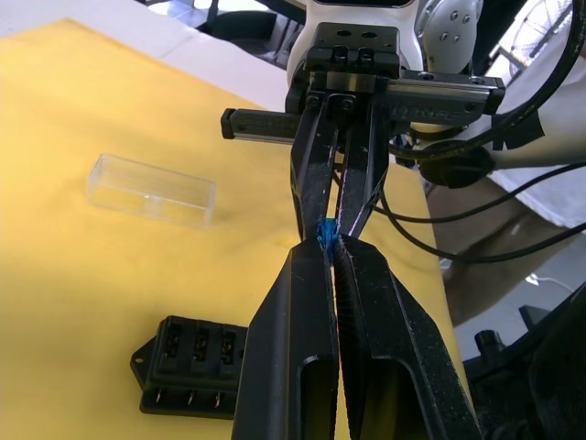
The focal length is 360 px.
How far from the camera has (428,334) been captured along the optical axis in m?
0.064

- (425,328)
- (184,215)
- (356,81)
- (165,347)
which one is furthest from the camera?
(184,215)

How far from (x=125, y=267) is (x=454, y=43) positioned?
10.52 inches

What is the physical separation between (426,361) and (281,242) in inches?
10.29

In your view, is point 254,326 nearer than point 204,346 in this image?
Yes

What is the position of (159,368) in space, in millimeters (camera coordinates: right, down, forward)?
(-67, 76, 183)

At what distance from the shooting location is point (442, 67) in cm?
24.8

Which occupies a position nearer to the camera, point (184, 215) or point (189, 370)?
point (189, 370)

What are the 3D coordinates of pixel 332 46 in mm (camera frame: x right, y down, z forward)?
(16, -69, 143)

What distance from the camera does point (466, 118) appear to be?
0.494 ft

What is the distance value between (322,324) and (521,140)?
13.18 inches

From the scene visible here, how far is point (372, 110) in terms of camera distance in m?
0.143

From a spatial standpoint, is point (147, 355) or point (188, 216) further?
point (188, 216)

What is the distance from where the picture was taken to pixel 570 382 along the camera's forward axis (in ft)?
0.945

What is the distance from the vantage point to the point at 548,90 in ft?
0.537

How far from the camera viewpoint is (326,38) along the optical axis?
0.484ft

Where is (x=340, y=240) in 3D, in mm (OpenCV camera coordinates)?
(12, 5, 92)

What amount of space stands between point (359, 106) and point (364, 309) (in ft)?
0.325

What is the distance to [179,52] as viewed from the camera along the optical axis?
1.893 feet

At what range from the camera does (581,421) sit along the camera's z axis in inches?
10.61

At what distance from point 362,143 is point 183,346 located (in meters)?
0.141

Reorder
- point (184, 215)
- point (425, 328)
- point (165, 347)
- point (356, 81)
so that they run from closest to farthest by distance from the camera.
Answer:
point (425, 328), point (356, 81), point (165, 347), point (184, 215)

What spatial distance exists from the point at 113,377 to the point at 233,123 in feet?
0.509
